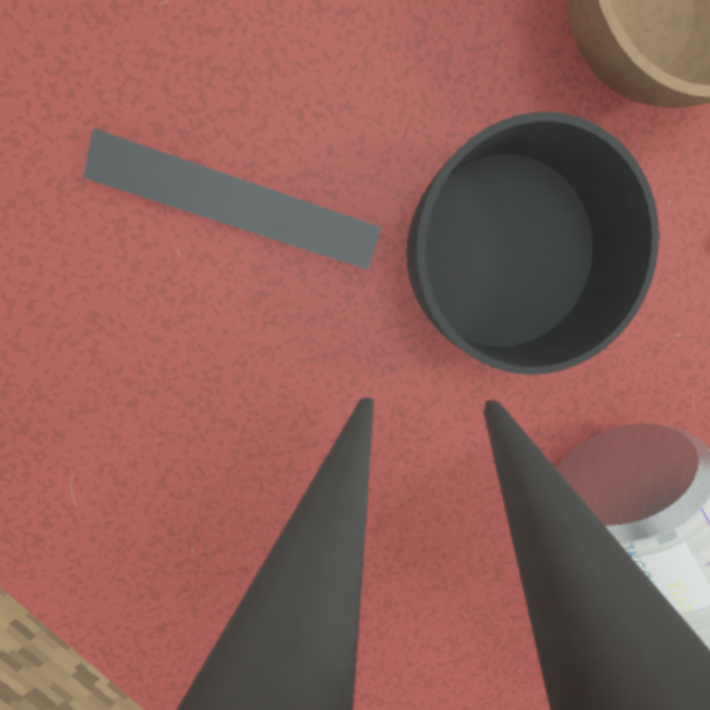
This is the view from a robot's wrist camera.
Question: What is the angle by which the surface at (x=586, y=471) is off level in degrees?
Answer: 90 deg

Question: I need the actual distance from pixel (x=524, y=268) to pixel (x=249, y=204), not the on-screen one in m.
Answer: 0.115 m

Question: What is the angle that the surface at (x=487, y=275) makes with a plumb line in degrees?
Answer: 90 deg

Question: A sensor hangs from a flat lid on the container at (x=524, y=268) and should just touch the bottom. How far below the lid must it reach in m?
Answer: 0.034 m

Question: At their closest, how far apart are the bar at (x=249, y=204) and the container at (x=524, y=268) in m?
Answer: 0.011 m

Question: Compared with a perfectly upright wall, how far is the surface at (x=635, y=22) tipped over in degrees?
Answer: 90 deg

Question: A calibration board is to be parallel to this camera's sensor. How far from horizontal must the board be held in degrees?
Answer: 11 deg

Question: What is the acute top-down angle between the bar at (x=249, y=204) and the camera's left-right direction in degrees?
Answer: 17 deg

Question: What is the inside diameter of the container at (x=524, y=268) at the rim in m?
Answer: 0.083 m

